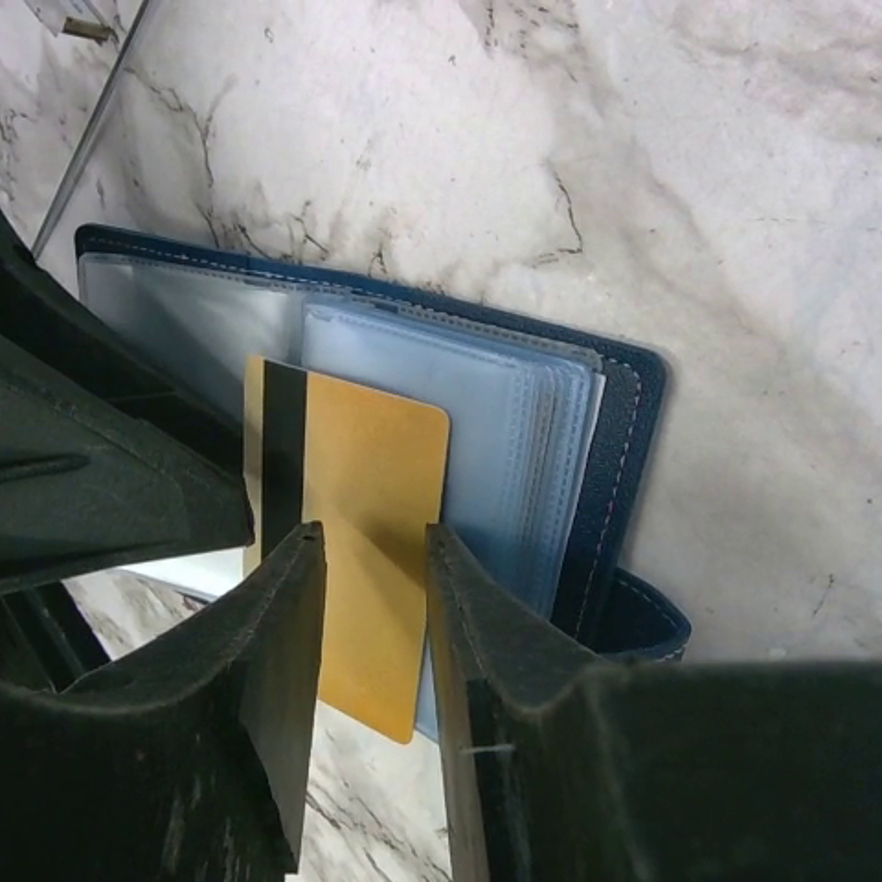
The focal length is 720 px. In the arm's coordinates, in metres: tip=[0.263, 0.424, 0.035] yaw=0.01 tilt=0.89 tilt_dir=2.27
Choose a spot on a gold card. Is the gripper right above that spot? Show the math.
Gold card: pixel (346, 454)
Where the gripper would land: (401, 529)
Gap right in the picture ≈ -0.014 m
Gap up in the picture ≈ 0.015 m
Picture right, in the arm's axes = (cos(yaw), sin(yaw)) = (cos(0.01), sin(0.01)) = (1.000, 0.010)
Picture up, in the arm's axes = (-sin(yaw), cos(yaw)) = (-0.010, 1.000)
Move = gap right * picture right + gap up * picture up = -0.014 * (1.000, 0.010) + 0.015 * (-0.010, 1.000) = (-0.014, 0.015) m
Target = tip + move = (0.263, 0.424) + (-0.014, 0.015) = (0.249, 0.439) m
Length of the move = sqrt((-0.014)^2 + 0.015^2) = 0.021 m
Lined up (within 0.02 m)? 0.021 >= 0.02, so no
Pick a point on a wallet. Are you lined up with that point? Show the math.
Wallet: pixel (195, 307)
Where the gripper would land: (401, 529)
Gap right in the picture ≈ -0.068 m
Gap up in the picture ≈ 0.047 m
Picture right, in the arm's axes = (cos(yaw), sin(yaw)) = (cos(0.01), sin(0.01)) = (1.000, 0.010)
Picture up, in the arm's axes = (-sin(yaw), cos(yaw)) = (-0.010, 1.000)
Move = gap right * picture right + gap up * picture up = -0.068 * (1.000, 0.010) + 0.047 * (-0.010, 1.000) = (-0.068, 0.046) m
Target = tip + move = (0.263, 0.424) + (-0.068, 0.046) = (0.195, 0.470) m
Length of the move = sqrt((-0.068)^2 + 0.046^2) = 0.082 m
Lined up (within 0.02 m)? 0.082 >= 0.02, so no
